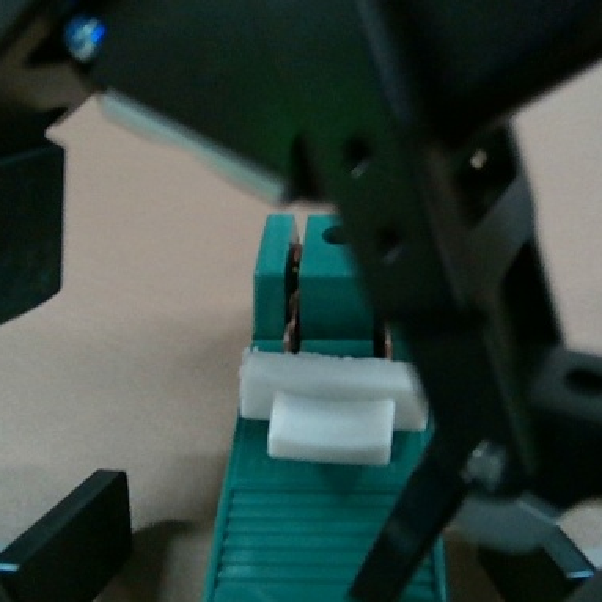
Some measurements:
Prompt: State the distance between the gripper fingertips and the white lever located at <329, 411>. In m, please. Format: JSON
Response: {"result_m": 0.060}

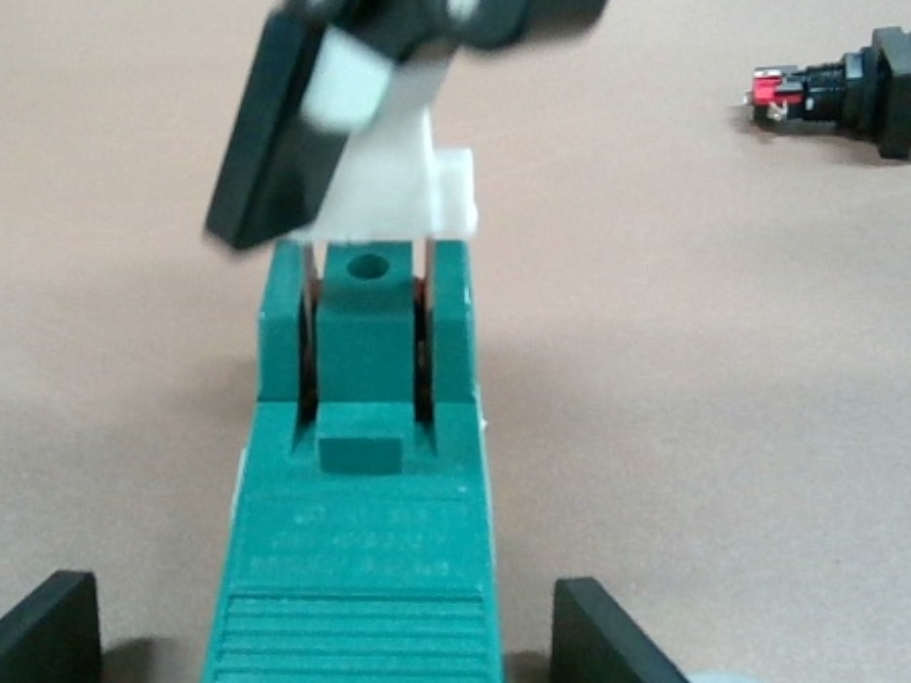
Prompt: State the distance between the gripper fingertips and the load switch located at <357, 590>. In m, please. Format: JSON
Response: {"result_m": 0.050}

